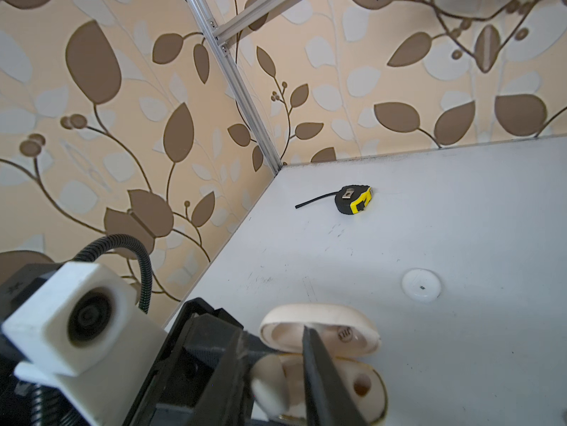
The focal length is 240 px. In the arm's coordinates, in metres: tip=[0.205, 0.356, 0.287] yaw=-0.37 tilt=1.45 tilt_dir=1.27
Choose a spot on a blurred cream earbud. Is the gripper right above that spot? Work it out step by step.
Blurred cream earbud: at (267, 383)
Going straight down, the gripper lands: below the image
Offset right in the image ≈ -0.008 m
Offset up in the image ≈ -0.008 m, after correcting for the viewing angle (in raw pixels, the point is above the landing spot)
Image right, in the arm's axes = (cos(yaw), sin(yaw)) = (cos(-0.37), sin(-0.37)) = (0.932, -0.362)
Image up, in the arm's axes = (-sin(yaw), cos(yaw)) = (0.362, 0.932)
Move = offset right × image right + offset up × image up = -0.008 × (0.932, -0.362) + (-0.008) × (0.362, 0.932) = (-0.010, -0.005) m
Goal = tip + move = (0.205, 0.356) + (-0.010, -0.005) = (0.195, 0.351) m
Length of the move = √((-0.010)² + (-0.005)²) = 0.011 m
Lined up (within 0.02 m)? 0.011 < 0.02, so yes
